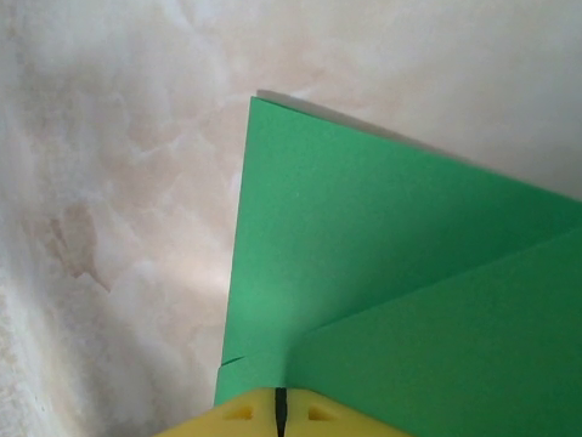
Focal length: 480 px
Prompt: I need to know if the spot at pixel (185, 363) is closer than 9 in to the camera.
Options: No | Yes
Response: Yes

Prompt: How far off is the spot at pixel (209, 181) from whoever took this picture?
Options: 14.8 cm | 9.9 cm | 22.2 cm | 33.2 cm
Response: 9.9 cm

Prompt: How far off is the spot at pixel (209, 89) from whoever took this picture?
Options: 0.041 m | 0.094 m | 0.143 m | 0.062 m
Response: 0.094 m

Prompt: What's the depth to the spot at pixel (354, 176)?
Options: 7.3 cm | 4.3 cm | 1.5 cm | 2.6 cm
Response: 7.3 cm

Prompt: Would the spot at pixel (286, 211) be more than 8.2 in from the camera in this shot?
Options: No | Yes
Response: No

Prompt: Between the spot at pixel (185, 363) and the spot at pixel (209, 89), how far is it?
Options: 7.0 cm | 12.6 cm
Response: 7.0 cm

